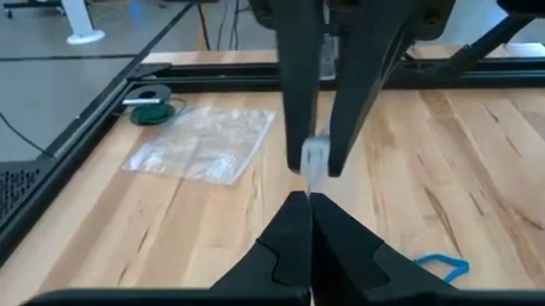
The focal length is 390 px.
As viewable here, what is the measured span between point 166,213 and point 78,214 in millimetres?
99

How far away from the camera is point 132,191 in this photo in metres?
0.45

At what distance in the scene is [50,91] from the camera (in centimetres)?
238.1

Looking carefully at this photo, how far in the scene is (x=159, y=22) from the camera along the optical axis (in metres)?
3.39

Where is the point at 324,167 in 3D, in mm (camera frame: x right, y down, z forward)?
(16, 4, 116)

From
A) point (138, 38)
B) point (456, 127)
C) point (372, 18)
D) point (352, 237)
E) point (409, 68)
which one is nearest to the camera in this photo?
point (352, 237)

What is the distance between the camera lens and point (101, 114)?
0.57 metres

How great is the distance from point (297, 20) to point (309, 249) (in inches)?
2.92

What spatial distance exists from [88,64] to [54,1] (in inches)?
54.81

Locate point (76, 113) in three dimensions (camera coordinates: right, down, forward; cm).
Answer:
(-107.4, -21.7, 211.7)

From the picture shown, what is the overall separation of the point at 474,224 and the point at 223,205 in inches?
9.96

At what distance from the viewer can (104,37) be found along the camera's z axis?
10.299 ft

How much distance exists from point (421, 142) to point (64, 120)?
6.724 feet

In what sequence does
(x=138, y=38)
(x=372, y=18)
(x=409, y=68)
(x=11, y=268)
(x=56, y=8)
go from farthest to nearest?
1. (x=56, y=8)
2. (x=138, y=38)
3. (x=409, y=68)
4. (x=11, y=268)
5. (x=372, y=18)

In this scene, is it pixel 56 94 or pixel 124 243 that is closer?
pixel 124 243

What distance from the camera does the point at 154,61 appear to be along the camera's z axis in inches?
29.23

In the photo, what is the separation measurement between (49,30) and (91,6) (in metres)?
0.61

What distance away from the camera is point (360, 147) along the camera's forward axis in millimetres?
488

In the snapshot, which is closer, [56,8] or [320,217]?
[320,217]

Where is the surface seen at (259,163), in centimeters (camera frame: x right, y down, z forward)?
(-1.6, 1.3, 47.4)

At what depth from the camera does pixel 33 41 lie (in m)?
3.16

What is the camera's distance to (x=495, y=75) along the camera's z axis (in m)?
0.58

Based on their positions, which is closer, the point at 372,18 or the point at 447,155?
the point at 372,18
